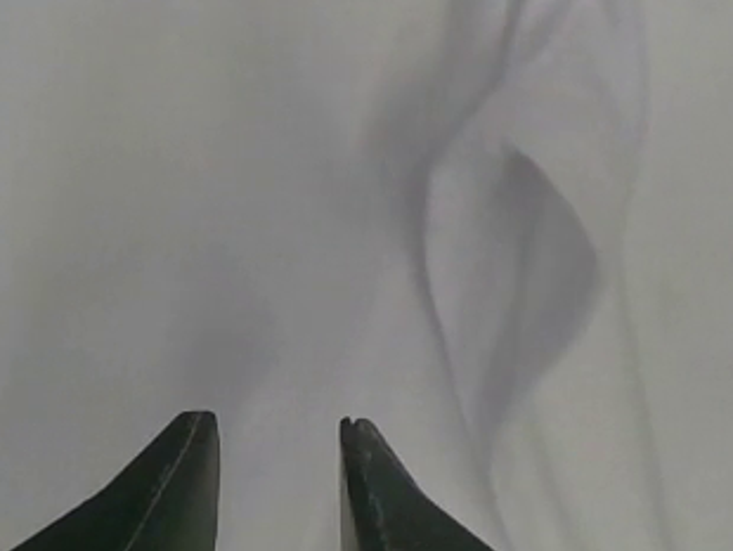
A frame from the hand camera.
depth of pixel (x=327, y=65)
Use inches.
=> 6.8
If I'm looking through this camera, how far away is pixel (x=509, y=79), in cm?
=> 18.0
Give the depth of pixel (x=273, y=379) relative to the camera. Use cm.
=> 19.5
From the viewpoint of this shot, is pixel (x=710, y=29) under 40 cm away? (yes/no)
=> yes
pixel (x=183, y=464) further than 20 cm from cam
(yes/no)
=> no
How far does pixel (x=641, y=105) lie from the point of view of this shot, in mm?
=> 186
